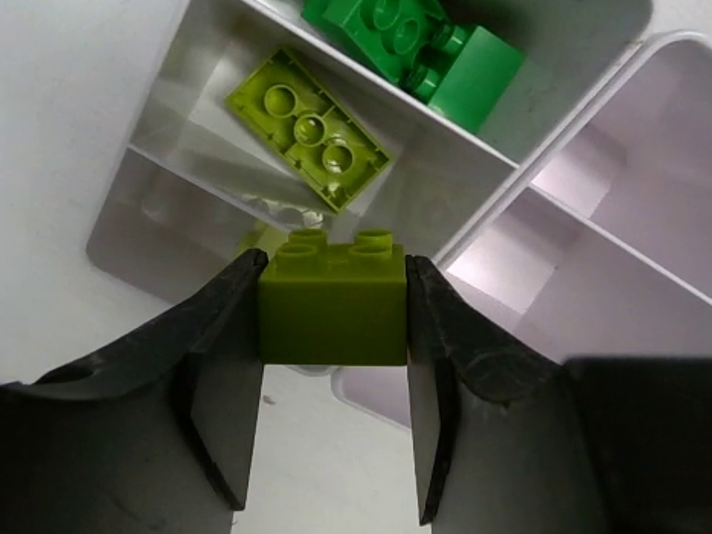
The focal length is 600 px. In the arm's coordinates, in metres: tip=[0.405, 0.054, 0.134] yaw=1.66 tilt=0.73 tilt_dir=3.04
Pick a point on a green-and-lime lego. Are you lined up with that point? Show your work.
Green-and-lime lego: at (331, 299)
Going straight down, the gripper lands at: (337, 266)
Gap right in the picture: about -0.004 m
Gap up in the picture: about 0.000 m
Picture right, in the arm's axes = (cos(yaw), sin(yaw)) = (cos(1.66), sin(1.66)) = (-0.089, 0.996)
Picture up, in the arm's axes = (-sin(yaw), cos(yaw)) = (-0.996, -0.089)
Move = gap right * picture right + gap up * picture up = -0.004 * (-0.089, 0.996) + 0.000 * (-0.996, -0.089) = (0.000, -0.004) m
Goal = tip + move = (0.405, 0.054) + (0.000, -0.004) = (0.405, 0.050) m
Length of the move = sqrt(0.000^2 + (-0.004)^2) = 0.004 m
Lined up (within 0.02 m)? 0.004 < 0.02, so yes
